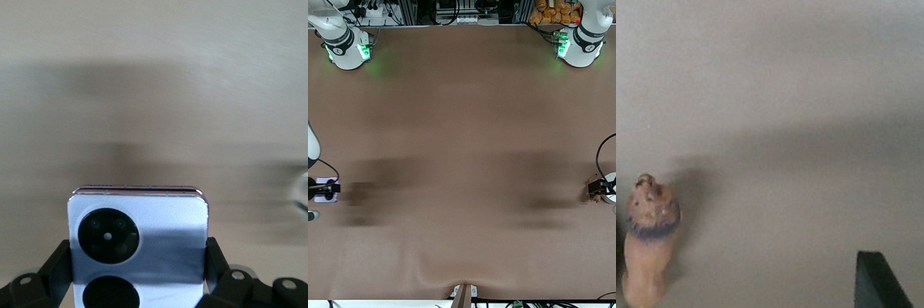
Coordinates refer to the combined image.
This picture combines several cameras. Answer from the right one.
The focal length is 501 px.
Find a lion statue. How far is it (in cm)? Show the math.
Location: (650, 254)
Endpoints: (623, 243), (674, 247)
Size in pixels = sqrt((674 - 623)**2 + (247 - 243)**2) = 51 px
Physical size ~ 3.0 cm
Distance = focal length * physical size / size in pixels = 501 * 3.0 / 51 = 29.5 cm
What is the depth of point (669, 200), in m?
0.299
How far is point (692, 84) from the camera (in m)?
0.353
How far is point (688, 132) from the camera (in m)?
0.356
